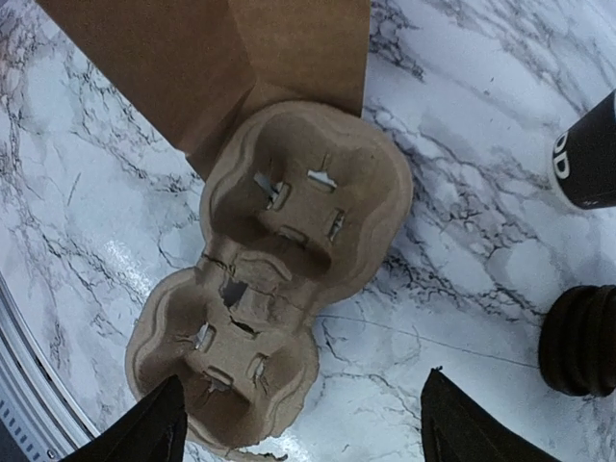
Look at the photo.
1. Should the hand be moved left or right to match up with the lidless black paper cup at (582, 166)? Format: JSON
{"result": "right"}
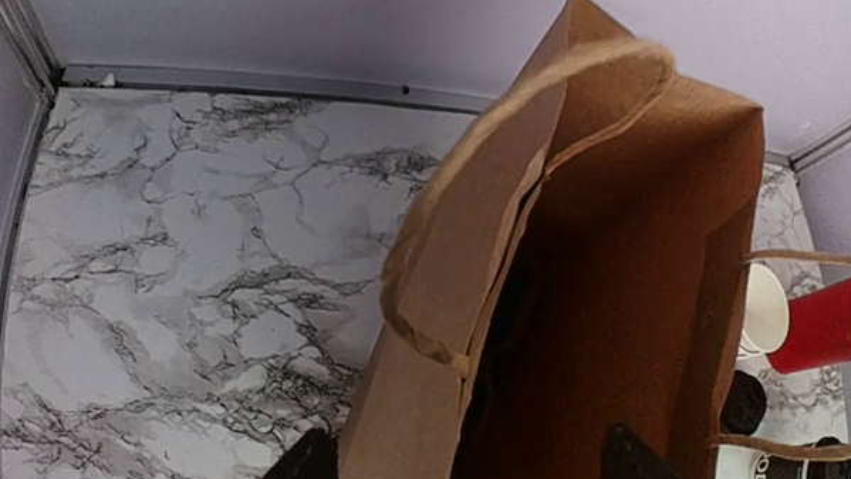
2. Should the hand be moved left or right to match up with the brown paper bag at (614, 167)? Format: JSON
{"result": "right"}
